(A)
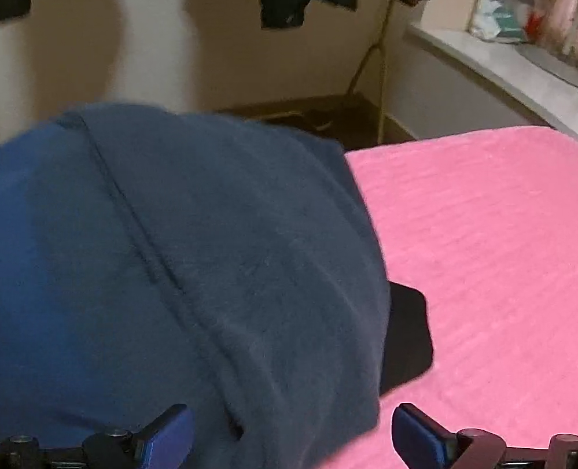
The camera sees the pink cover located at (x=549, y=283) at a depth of 43.6 centimetres.
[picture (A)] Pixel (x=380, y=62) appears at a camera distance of 166.1 centimetres.
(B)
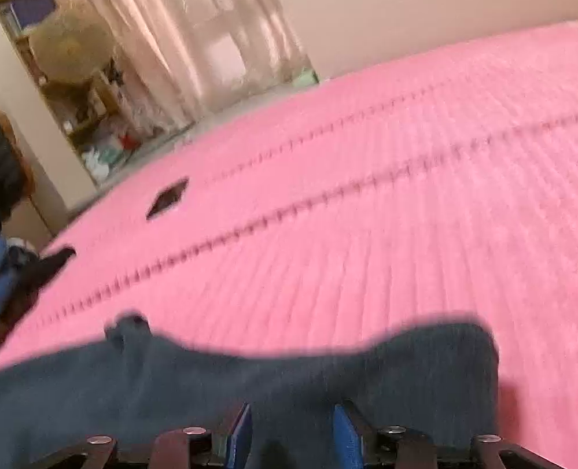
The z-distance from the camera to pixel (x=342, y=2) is 117.5 centimetres.
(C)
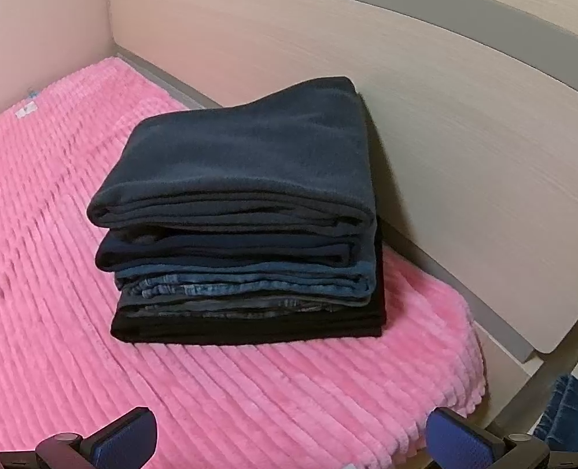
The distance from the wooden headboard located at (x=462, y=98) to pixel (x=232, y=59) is 49.3 centimetres.
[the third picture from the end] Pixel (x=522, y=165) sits 61.4 centimetres from the camera.
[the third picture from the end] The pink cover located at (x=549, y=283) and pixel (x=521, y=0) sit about 124.9 centimetres from each other.
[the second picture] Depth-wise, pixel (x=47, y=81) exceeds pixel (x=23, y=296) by 109.6 centimetres.
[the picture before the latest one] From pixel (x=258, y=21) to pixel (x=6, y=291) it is 159.8 centimetres.
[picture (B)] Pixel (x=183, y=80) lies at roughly 201.4 centimetres from the camera.
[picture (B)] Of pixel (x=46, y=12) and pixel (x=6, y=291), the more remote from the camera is pixel (x=46, y=12).
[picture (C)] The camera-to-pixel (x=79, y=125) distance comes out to 96.0 centimetres.
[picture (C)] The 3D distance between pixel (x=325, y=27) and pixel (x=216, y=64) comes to 34.9 centimetres.
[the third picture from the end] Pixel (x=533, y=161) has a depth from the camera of 63.0 centimetres.
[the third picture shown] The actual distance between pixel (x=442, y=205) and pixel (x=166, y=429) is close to 43.4 centimetres.
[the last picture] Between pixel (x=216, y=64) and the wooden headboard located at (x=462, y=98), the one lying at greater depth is pixel (x=216, y=64).
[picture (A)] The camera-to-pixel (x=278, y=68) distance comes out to 173.8 centimetres.
